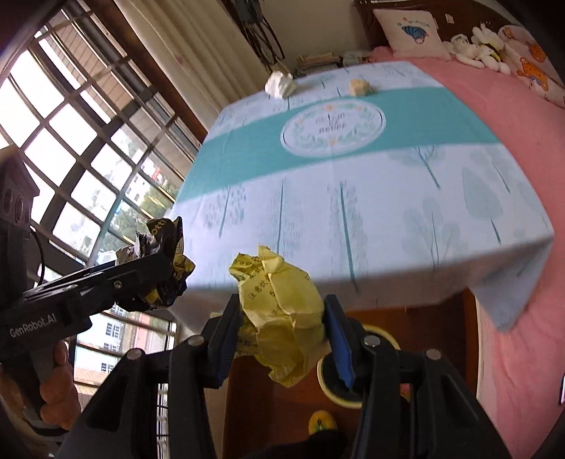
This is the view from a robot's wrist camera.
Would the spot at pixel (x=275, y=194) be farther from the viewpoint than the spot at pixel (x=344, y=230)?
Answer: yes
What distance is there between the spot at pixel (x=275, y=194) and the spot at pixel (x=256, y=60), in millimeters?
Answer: Roughly 888 millimeters in a straight line.
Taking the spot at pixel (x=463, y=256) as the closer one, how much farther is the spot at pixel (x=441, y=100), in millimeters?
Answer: Looks like 112 millimeters.
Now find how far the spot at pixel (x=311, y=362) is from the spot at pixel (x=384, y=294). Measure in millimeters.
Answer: It's about 188 millimeters.
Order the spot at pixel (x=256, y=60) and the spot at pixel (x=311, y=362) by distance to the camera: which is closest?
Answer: That's the spot at pixel (x=311, y=362).
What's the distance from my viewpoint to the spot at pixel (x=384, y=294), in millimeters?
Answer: The camera is 244 millimeters from the spot at pixel (x=384, y=294).
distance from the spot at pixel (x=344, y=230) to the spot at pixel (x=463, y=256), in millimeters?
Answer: They're about 142 millimeters apart.
